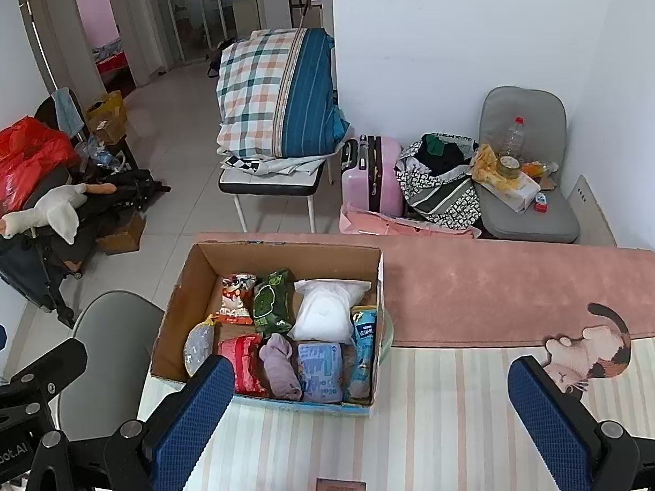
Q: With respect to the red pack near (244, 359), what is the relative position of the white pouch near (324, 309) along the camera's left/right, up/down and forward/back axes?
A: 0.131 metres to the right, 0.082 metres up and 0.036 metres forward
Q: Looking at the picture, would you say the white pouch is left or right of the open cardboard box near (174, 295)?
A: Right
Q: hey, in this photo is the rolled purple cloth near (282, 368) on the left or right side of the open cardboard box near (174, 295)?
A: Right
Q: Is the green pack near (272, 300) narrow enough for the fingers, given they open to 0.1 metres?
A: Yes
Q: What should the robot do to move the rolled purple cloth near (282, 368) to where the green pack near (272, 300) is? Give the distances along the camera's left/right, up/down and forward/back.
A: 0.028 metres to the left, 0.102 metres up and 0.056 metres forward
